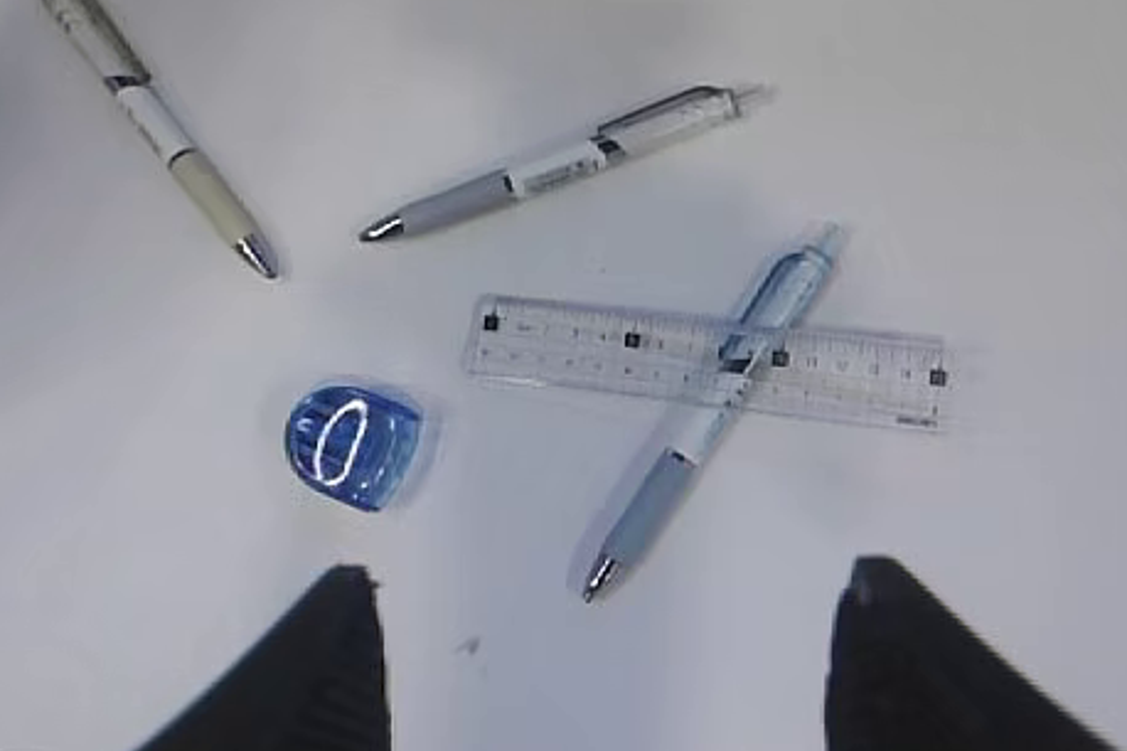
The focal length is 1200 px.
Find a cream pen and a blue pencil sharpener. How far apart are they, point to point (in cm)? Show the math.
Cream pen: at (151, 121), depth ~ 42.8 cm
Blue pencil sharpener: at (353, 444), depth ~ 39.1 cm
Offset in the image plane ~ 13.6 cm
Depth offset = 42.8 - 39.1 = 3.7 cm
Total distance = sqrt(offset in the image plane**2 + depth offset**2) = sqrt(13.6**2 + 3.7**2) = 14.1 cm
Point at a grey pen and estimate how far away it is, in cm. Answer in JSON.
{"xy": [559, 166], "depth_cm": 41.3}
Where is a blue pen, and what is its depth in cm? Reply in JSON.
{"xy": [709, 417], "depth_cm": 39.3}
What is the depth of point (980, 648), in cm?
9.6
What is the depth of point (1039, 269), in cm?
40.3
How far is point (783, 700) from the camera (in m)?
0.382
